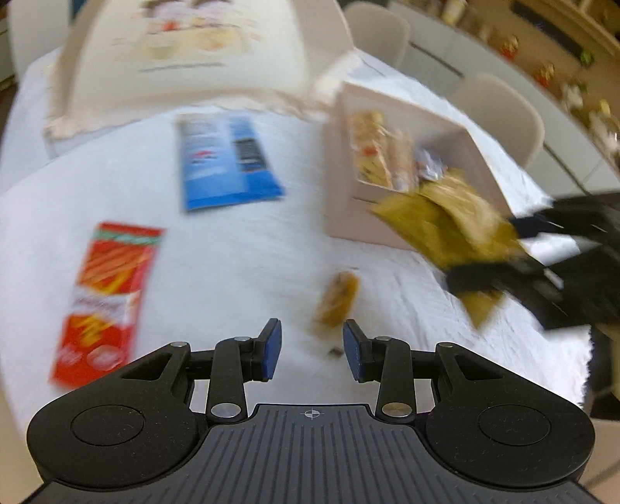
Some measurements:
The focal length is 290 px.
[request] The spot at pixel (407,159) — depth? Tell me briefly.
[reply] The spot at pixel (407,159) sits about 0.310 metres away.
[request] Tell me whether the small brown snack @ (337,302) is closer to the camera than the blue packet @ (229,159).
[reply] yep
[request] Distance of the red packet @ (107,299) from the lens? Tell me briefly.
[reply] That's 0.170 metres.
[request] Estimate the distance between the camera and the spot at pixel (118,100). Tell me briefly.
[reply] About 0.287 metres.
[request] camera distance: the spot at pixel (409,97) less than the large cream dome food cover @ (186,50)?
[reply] nope
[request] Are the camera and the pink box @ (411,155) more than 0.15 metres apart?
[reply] yep
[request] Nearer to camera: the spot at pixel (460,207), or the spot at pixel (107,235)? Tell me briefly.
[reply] I'd say the spot at pixel (460,207).
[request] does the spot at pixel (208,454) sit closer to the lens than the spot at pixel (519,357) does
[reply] yep
